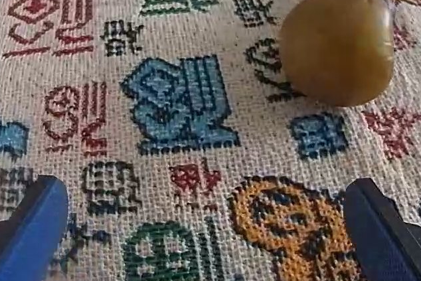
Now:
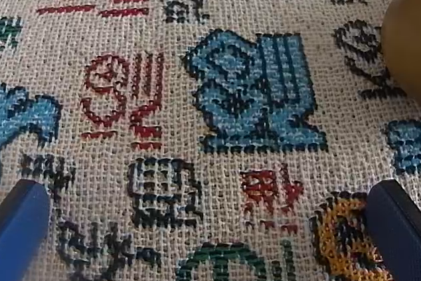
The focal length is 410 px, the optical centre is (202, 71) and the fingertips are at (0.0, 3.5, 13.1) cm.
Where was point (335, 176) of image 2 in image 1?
[247, 164]
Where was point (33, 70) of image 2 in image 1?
[4, 102]
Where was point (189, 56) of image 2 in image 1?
[126, 81]
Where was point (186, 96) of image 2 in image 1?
[125, 113]
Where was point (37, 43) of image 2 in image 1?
[5, 81]
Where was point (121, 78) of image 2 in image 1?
[73, 103]
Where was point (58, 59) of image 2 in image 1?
[23, 92]
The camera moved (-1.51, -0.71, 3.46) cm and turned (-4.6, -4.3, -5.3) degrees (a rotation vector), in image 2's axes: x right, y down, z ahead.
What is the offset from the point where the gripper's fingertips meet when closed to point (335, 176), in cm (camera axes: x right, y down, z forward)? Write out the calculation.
Same point in image 1: (247, 164)
Lens distortion: too large to triangulate
Estimated depth ≈ 11.7 cm
Right of the camera ≈ 4.0 cm
Down from the camera ≈ 3.2 cm
From the fingertips = (right, down, depth) - fingertips = (4.0, 3.2, 11.7) - (0.0, 3.5, 13.1) = (4.0, -0.3, -1.4) cm
Between the fingers? maybe
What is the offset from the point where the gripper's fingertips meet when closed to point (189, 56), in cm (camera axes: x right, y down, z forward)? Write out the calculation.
Same point in image 1: (126, 81)
Lens distortion: small
Without the rotation = (126, 81) rotated by (4.6, 4.3, 5.3) degrees = (158, 43)
Shift in x = 158 - 189 = -31 px
Pixels from centre = 158 - 202 = -44 px
Depth = (focal length · move right - pixels from centre · move ahead) / shift = (410 · (-1.51) - (-44) · 3.46) / (-31) = (-619.1 - (-152.24)) / (-31) = -466.86 / (-31) = 15.1 cm
Right of the camera = (x - centre x) · depth / focal length = (189 - 202) · 15.1 / 410 = -0.5 cm
Down from the camera = (y - centre y) · depth / focal length = (56 - 71) · 15.1 / 410 = -0.6 cm
From the fingertips = (right, down, depth) - fingertips = (-0.5, -0.6, 15.1) - (0.0, 3.5, 13.1) = (-0.5, -4.1, 2.0) cm
Between the fingers? no
